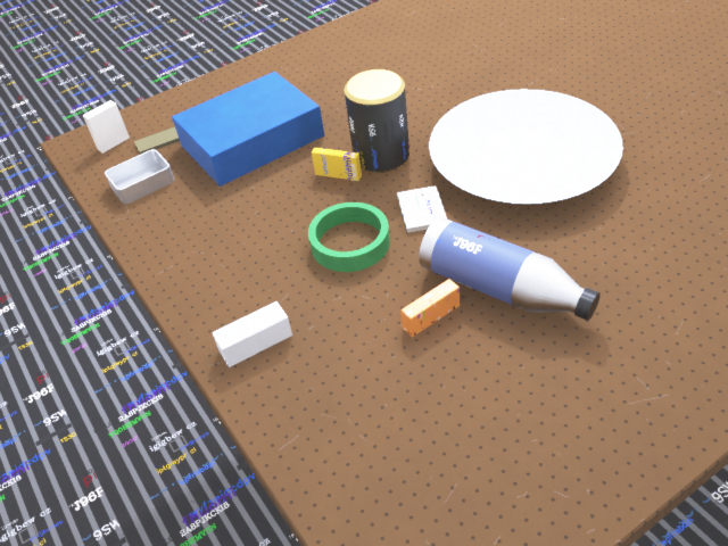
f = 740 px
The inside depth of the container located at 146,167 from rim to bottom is 2.2 cm.
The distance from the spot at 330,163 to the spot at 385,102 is 11.1 cm.
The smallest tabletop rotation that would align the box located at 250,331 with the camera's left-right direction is 30 deg.
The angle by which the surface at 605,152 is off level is 32 deg.
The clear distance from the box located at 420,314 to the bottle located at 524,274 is 0.8 cm.
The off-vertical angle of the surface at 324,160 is 0 deg.
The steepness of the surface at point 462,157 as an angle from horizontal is 28 deg.
